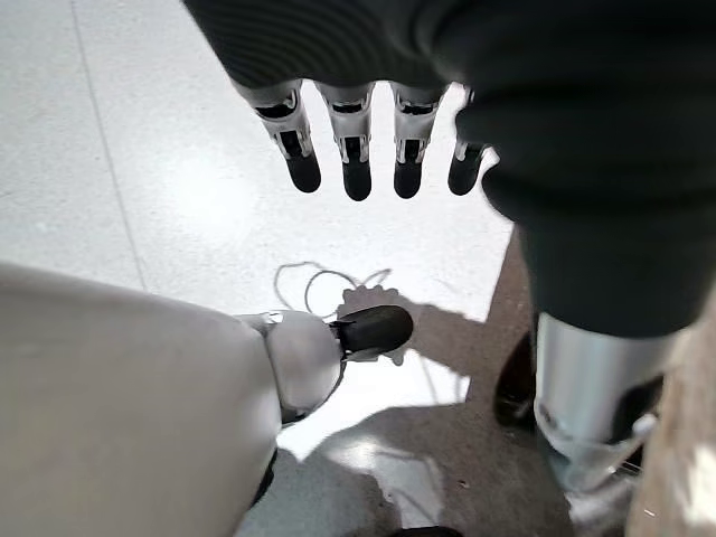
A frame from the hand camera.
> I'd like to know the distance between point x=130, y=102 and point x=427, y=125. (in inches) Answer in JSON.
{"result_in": 24.1}
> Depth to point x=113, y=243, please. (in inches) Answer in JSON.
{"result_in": 20.1}
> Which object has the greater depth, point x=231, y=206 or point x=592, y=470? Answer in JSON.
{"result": "point x=231, y=206"}
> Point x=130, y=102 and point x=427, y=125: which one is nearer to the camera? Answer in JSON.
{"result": "point x=427, y=125"}
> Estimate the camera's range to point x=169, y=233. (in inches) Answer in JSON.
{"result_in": 20.5}
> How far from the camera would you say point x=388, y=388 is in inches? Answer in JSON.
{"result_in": 20.0}
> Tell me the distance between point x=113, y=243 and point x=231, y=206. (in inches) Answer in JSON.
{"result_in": 6.8}
